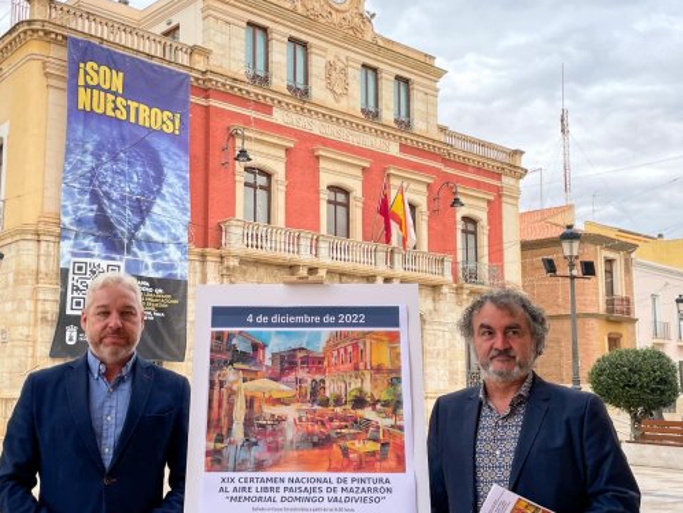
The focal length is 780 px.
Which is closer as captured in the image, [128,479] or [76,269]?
[128,479]

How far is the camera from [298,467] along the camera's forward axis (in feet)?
7.55

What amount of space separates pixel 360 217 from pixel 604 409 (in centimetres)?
1981

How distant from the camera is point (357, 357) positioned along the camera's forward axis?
2398 millimetres

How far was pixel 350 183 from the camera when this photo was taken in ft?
72.0

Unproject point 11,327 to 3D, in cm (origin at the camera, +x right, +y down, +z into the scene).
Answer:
(-679, 145, 1578)

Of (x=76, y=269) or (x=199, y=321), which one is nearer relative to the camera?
(x=199, y=321)

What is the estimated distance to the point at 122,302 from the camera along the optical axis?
247 cm

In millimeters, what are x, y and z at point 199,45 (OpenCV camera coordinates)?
(-3487, -5171, 18995)

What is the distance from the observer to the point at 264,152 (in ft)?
65.5

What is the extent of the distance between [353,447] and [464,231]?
2359 cm

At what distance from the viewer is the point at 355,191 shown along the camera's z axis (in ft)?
72.4

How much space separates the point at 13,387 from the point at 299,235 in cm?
779

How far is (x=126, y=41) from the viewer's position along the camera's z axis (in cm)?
1783

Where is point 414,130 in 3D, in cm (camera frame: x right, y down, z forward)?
(225, -387, 2417)

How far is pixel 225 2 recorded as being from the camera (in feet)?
64.3

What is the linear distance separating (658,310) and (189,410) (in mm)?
34301

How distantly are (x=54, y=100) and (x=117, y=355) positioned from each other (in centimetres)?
1550

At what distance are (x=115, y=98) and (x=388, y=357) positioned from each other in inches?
619

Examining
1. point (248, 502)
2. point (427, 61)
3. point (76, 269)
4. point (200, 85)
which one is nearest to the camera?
point (248, 502)

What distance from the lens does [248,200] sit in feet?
65.1

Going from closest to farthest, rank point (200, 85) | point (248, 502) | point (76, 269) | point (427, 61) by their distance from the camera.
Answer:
point (248, 502)
point (76, 269)
point (200, 85)
point (427, 61)

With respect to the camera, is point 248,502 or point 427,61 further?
point 427,61
